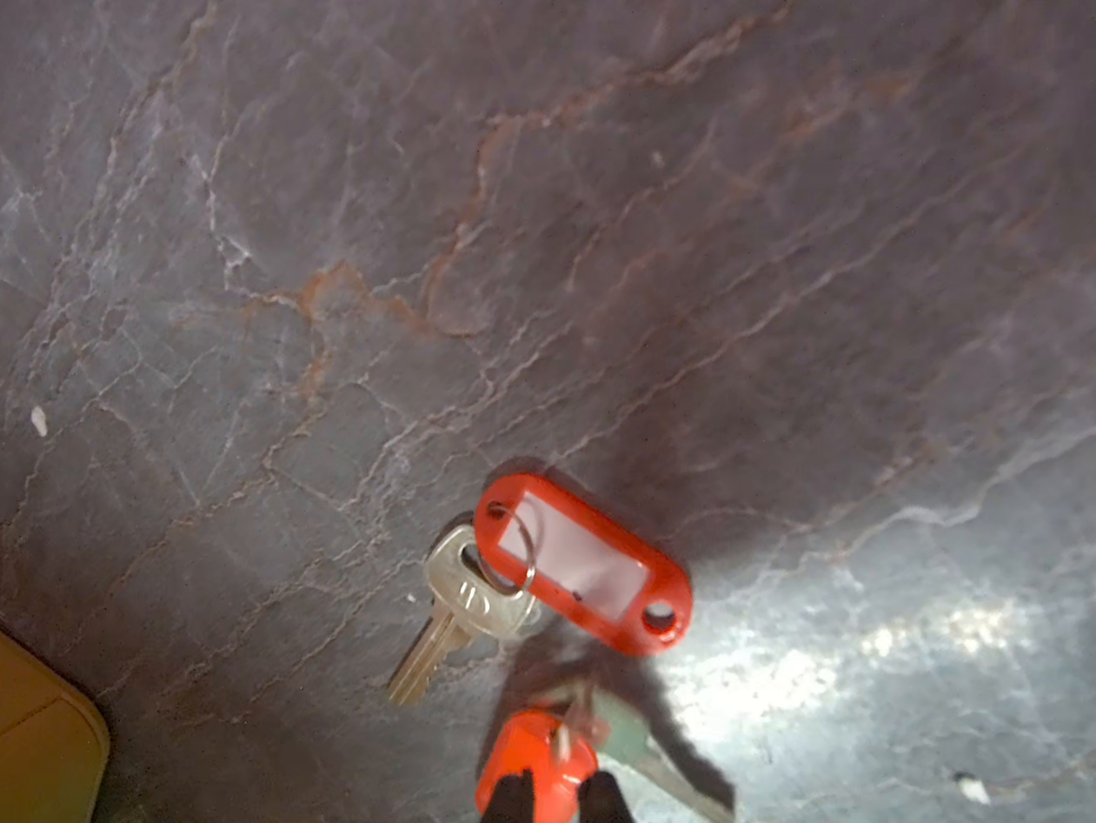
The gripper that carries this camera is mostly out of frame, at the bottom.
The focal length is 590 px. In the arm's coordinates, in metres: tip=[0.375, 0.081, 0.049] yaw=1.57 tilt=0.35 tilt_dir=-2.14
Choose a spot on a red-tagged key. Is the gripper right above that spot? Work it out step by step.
Red-tagged key: at (607, 579)
Spot straight below the gripper: (599, 677)
Offset right in the picture ≈ 0.001 m
Offset up in the picture ≈ 0.022 m
Picture right, in the arm's axes = (cos(yaw), sin(yaw)) = (cos(1.57), sin(1.57)) = (0.001, 1.000)
Picture up, in the arm's axes = (-sin(yaw), cos(yaw)) = (-1.000, 0.001)
Move = offset right · picture right + offset up · picture up = 0.001 · (0.001, 1.000) + 0.022 · (-1.000, 0.001) = (-0.022, 0.001) m
Goal = tip + move = (0.375, 0.081) + (-0.022, 0.001) = (0.353, 0.082) m
Distance to move = √((-0.022)² + 0.001²) = 0.022 m
Lined up (within 0.02 m)? 0.022 ≥ 0.02, so no
